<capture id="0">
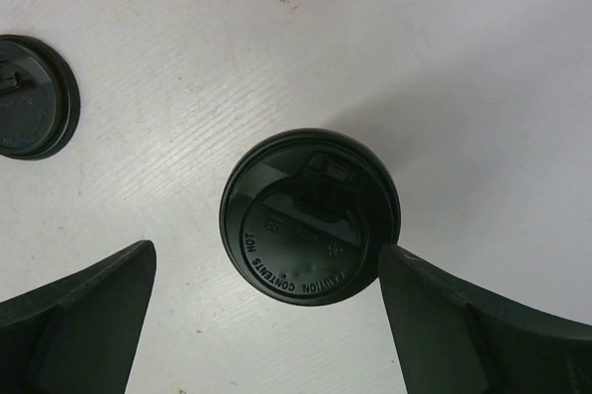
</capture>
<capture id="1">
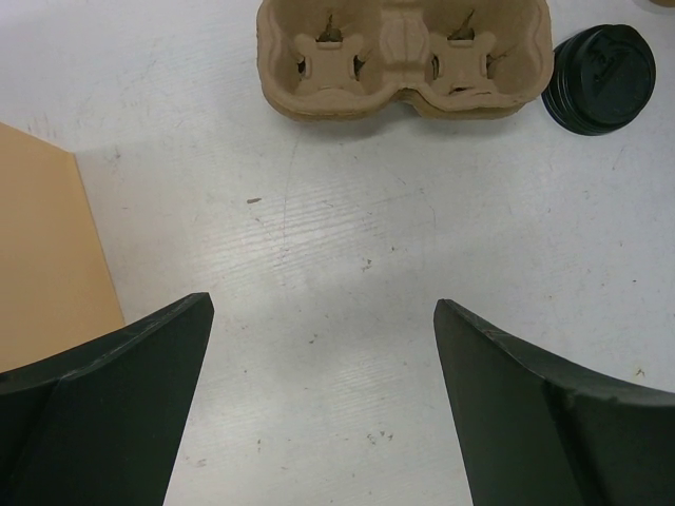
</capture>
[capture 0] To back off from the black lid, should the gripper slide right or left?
right
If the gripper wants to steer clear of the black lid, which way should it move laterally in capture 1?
left
